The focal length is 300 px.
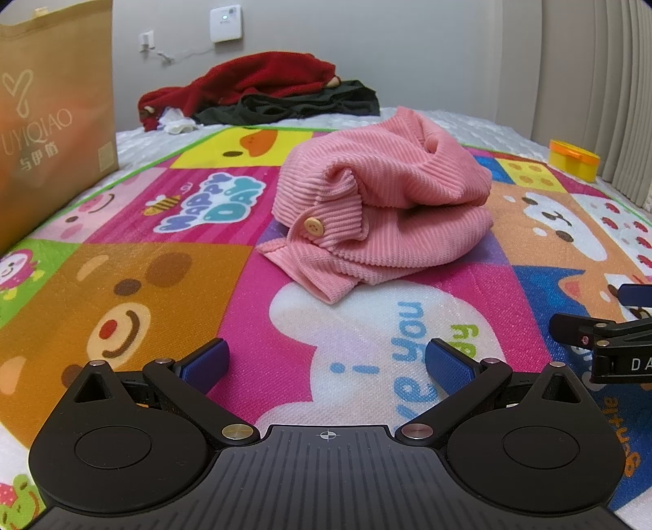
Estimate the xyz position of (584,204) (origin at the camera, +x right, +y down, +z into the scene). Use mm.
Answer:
(375, -94, 316)

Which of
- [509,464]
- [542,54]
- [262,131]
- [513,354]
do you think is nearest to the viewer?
[509,464]

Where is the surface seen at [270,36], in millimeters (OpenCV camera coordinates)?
(-232, -947, 960)

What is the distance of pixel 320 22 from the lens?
0.924m

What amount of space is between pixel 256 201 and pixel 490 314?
9.20 inches

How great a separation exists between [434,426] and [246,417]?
90 millimetres

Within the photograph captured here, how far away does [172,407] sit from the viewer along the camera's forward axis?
0.069 metres

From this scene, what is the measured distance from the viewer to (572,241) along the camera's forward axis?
0.769 ft

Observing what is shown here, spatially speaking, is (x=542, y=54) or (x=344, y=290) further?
(x=542, y=54)

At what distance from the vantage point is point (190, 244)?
22.8 cm

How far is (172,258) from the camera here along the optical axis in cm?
21.3

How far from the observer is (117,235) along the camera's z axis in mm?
249

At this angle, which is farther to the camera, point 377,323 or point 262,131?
point 262,131

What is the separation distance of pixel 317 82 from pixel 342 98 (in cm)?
9.6

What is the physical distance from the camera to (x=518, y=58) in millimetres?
871

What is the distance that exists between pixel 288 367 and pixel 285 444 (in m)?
0.088

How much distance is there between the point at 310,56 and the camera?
2.604 feet

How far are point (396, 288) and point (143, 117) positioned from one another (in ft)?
3.375

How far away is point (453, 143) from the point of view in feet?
0.701

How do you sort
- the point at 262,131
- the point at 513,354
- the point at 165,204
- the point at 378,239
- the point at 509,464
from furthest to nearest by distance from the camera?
1. the point at 262,131
2. the point at 165,204
3. the point at 378,239
4. the point at 513,354
5. the point at 509,464

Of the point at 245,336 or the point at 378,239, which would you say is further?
the point at 378,239

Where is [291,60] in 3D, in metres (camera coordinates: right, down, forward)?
(-0.109, -0.632, 0.763)

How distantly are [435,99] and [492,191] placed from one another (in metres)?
1.022
